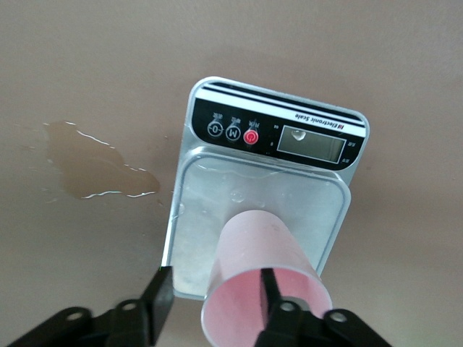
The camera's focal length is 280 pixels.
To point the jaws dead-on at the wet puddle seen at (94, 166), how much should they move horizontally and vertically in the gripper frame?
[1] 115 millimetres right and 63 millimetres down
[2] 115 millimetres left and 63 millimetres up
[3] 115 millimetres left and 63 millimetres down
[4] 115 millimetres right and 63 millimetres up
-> 2
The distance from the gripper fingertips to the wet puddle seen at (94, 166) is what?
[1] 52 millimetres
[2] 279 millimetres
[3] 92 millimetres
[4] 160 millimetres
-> 4
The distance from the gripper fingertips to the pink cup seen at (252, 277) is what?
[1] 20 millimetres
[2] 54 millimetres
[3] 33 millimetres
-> 2
